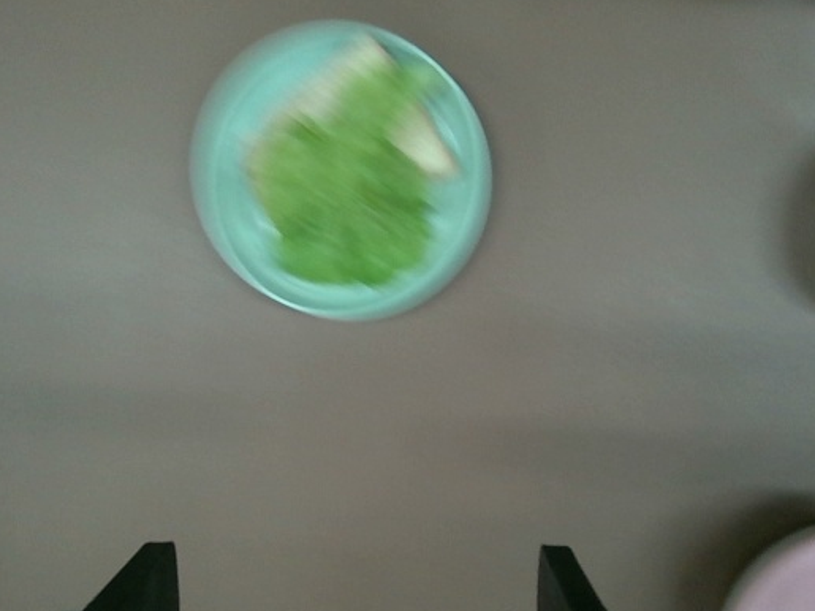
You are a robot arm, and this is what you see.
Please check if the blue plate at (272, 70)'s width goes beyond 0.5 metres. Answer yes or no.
no

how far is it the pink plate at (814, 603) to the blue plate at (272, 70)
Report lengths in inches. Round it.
22 inches

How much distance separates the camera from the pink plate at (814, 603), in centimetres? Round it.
44 centimetres

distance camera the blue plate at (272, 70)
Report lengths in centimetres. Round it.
44 centimetres

